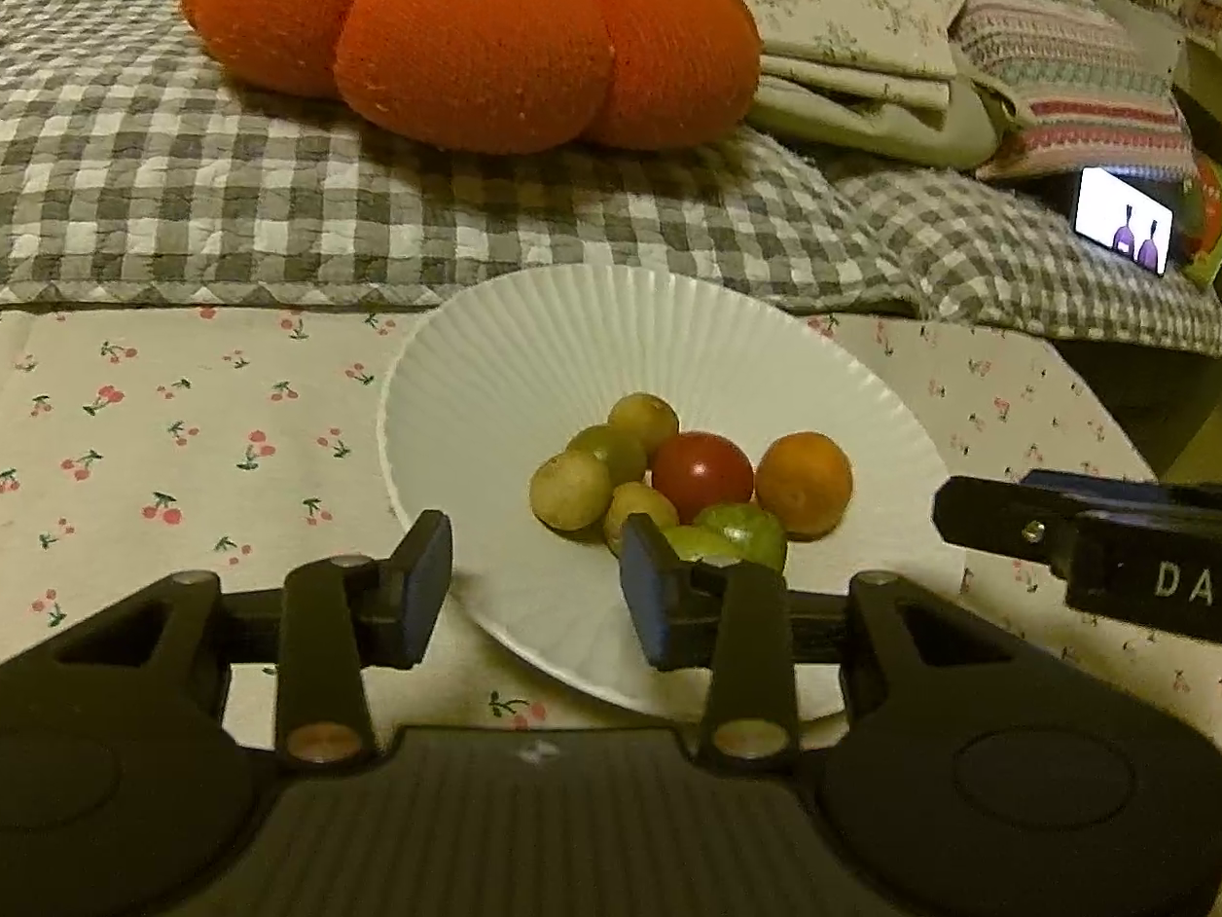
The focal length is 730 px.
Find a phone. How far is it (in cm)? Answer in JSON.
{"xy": [1116, 215], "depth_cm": 52.8}
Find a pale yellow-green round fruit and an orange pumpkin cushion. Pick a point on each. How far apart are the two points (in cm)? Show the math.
Pale yellow-green round fruit: at (570, 488), depth ≈ 22.4 cm
Orange pumpkin cushion: at (473, 40), depth ≈ 29.5 cm
Difference in the image plane ≈ 18.3 cm
Depth difference = 29.5 - 22.4 = 7.1 cm
Distance = √(difference in the image plane² + depth difference²) = √(18.3² + 7.1²) = 19.6 cm
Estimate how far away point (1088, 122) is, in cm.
49.4
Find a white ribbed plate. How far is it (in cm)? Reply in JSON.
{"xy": [526, 356], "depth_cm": 28.3}
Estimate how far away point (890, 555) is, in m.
0.23
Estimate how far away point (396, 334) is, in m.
0.31
